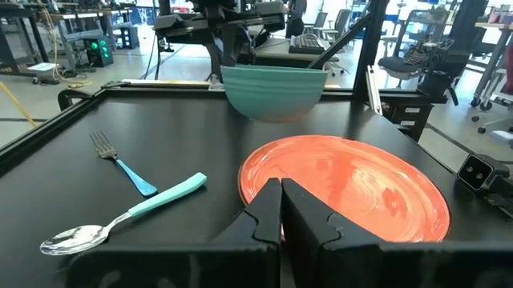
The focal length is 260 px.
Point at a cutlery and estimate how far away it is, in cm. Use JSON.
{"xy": [82, 237], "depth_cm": 27.5}
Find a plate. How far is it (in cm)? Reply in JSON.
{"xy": [367, 184], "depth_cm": 37.7}
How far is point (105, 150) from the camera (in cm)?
45.3
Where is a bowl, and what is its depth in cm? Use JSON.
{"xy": [273, 93], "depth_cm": 30.5}
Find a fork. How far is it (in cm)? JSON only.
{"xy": [104, 148], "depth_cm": 45.8}
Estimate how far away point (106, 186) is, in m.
0.37
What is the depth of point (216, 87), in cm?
74.3
